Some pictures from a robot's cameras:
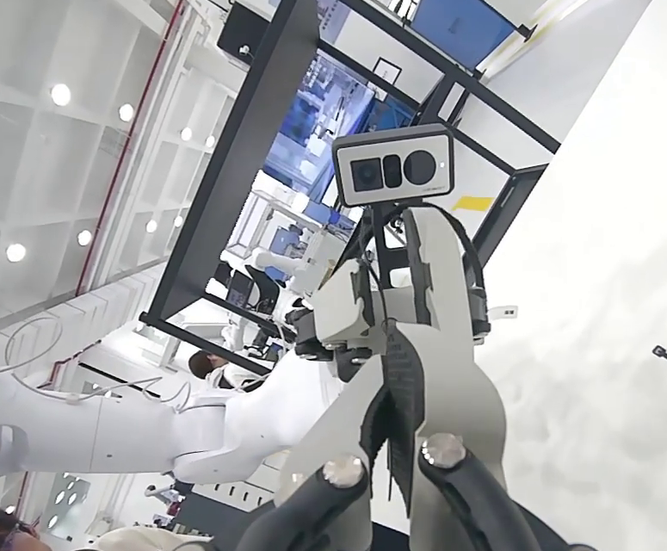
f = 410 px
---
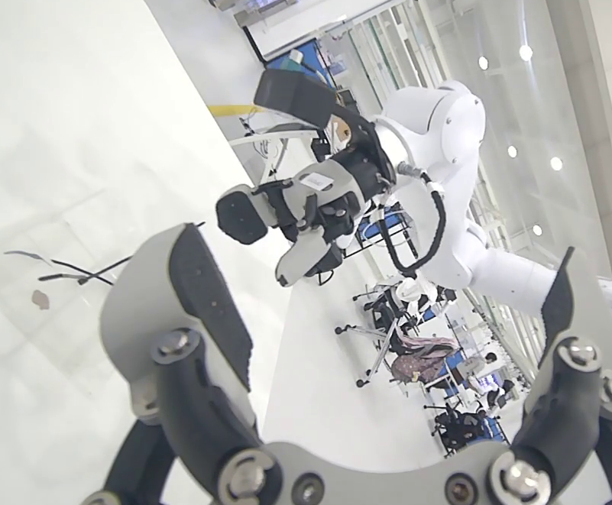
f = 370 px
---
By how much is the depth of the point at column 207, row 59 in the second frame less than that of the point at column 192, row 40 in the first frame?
0.58m

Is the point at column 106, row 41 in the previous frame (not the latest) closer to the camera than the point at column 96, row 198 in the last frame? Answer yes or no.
no

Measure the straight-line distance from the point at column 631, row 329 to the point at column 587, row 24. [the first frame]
about 2.51m

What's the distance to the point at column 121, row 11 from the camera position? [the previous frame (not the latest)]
about 3.39m

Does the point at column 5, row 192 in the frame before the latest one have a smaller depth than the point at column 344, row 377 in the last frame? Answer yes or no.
no

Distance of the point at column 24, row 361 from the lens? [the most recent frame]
about 0.24m

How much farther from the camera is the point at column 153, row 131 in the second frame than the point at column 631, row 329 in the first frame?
0.26m

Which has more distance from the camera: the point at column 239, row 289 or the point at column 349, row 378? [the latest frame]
the point at column 349, row 378

